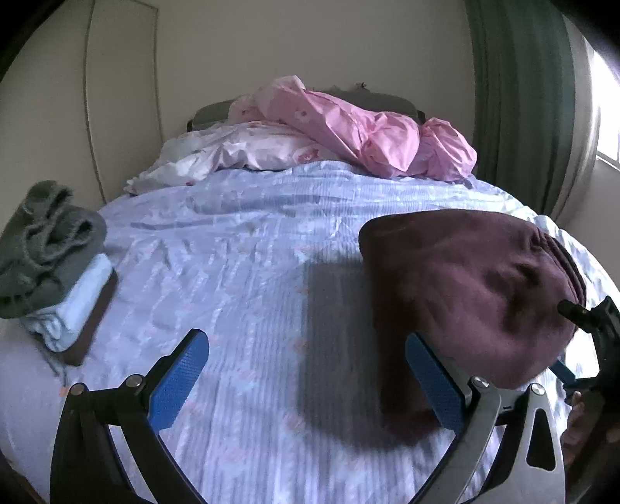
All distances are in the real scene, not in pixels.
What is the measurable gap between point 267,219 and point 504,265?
42.5 cm

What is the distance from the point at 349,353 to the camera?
0.779ft

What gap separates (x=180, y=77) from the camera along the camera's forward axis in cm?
143.5

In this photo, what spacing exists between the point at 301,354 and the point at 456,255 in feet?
0.647

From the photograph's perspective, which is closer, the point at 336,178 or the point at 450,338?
the point at 450,338

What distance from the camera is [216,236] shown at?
440mm

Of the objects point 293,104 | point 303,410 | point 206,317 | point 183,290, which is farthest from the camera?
point 293,104

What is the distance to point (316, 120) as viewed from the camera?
0.633 metres

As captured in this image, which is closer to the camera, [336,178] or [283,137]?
[336,178]

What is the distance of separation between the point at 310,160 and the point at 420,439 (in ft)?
2.428

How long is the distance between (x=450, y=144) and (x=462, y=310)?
0.789 metres

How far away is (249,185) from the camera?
1.855 ft

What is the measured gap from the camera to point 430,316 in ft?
0.573

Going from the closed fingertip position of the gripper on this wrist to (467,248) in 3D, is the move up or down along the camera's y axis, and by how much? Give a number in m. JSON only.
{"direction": "up", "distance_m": 0.051}

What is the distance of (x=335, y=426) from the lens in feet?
0.577

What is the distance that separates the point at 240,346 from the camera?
24.6cm

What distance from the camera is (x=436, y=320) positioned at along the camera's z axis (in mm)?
170

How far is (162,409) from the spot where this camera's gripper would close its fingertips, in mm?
88

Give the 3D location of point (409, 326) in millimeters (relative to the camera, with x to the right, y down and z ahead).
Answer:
(85, 53, 178)

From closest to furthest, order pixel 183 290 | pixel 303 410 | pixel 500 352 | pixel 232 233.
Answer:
pixel 500 352, pixel 303 410, pixel 183 290, pixel 232 233

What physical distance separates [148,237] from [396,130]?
0.790 metres

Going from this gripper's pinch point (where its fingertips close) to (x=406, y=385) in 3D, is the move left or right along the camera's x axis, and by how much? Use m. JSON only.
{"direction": "right", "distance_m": 0.073}

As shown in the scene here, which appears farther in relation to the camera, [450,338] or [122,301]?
[122,301]

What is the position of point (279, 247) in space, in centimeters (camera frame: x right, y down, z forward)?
(-4.5, -2.5, 39.8)

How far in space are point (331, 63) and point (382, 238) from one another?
200.5 cm

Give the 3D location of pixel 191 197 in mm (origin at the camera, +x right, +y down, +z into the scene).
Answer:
(-301, -169, 553)

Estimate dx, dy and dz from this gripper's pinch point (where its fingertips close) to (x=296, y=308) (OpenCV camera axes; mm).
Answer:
(-13, 21, 161)
